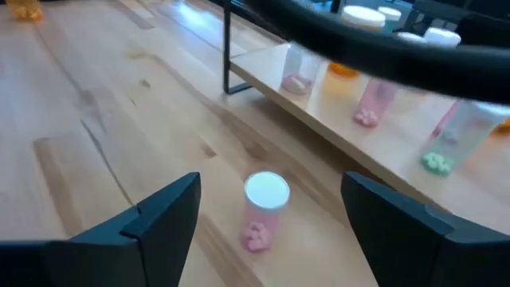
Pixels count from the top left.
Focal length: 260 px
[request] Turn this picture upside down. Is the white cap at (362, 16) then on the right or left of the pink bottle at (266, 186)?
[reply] left
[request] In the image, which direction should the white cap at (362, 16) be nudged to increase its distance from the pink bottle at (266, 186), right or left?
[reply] right
